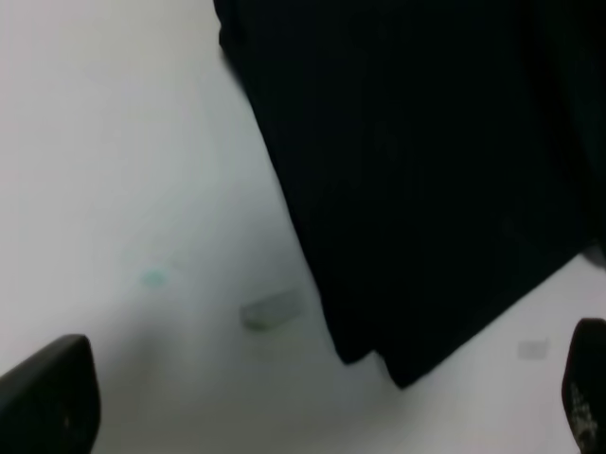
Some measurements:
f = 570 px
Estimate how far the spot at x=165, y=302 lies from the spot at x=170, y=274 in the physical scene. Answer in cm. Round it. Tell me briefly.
1 cm or so.

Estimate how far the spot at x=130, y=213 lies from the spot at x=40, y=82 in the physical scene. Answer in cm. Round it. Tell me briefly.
5 cm or so.

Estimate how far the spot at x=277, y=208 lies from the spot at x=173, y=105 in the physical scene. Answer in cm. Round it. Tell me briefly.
6 cm or so.

